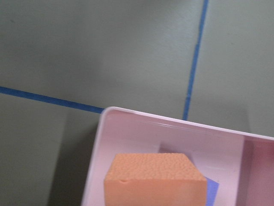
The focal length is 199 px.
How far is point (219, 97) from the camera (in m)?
0.392
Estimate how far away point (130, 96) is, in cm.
35.4
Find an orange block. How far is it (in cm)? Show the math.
Pixel: (154, 180)
Edge pixels: (104, 179), (206, 179)
Span in pixels = 206 − 104 = 102 px
Physical span ≈ 5.1 cm
Depth = focal length × physical span ÷ span in pixels = 199 × 5.1 ÷ 102 = 9.9 cm
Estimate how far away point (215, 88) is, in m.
0.392
